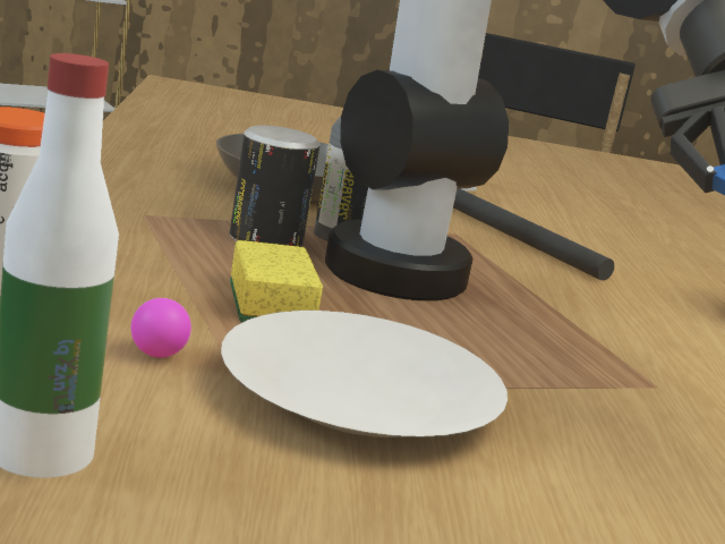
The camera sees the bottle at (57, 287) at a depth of 0.588m.
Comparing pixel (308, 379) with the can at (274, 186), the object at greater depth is the can at (274, 186).
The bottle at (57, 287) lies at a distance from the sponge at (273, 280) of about 0.314m.
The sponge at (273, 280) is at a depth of 0.888m.
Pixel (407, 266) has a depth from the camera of 1.006m.
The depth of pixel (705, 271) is 1.300m.
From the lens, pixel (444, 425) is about 0.759m away.
